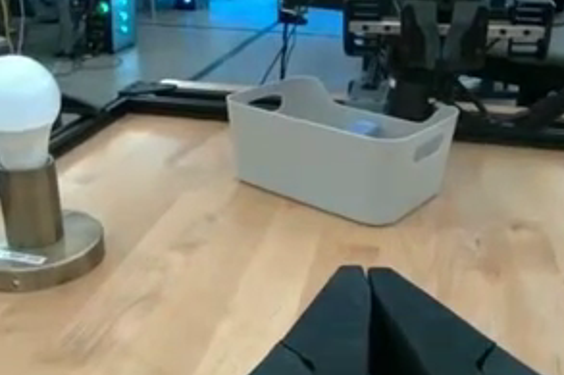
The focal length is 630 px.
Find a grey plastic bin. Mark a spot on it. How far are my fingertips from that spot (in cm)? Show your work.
Where the fingertips would meet: at (362, 289), depth ~ 11.0 cm
Grey plastic bin: at (343, 147), depth ~ 52.6 cm
Forward = object depth - fingertip depth = 52.6 - 11.0 = 41.6 cm
Right of the fingertips ~ 2.2 cm
Down from the fingertips ~ -4.7 cm
Straight-line distance = sqrt(forward**2 + right**2 + down**2) = sqrt(41.6**2 + 2.2**2 + (-4.7)**2) = 41.9 cm
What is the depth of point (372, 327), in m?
0.084
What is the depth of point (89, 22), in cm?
454.2
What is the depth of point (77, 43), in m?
4.555
